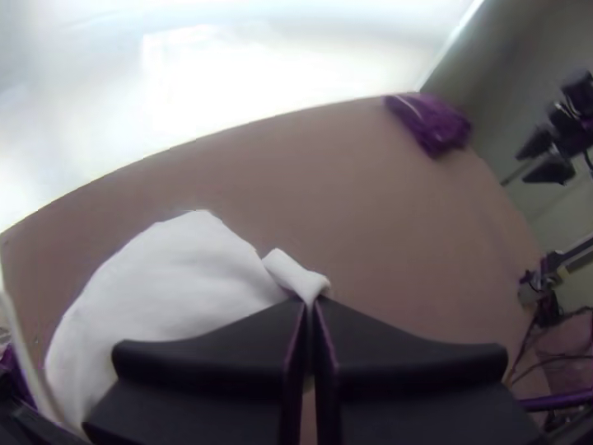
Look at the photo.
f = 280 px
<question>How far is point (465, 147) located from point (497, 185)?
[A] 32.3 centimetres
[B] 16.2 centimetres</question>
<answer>B</answer>
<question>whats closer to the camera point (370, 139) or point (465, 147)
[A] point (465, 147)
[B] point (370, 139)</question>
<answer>B</answer>
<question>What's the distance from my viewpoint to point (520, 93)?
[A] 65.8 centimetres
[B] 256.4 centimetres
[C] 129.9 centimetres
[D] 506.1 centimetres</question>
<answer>C</answer>
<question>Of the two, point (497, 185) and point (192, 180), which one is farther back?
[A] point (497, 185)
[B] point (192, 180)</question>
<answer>A</answer>
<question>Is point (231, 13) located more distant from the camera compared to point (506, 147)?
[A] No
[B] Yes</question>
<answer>A</answer>
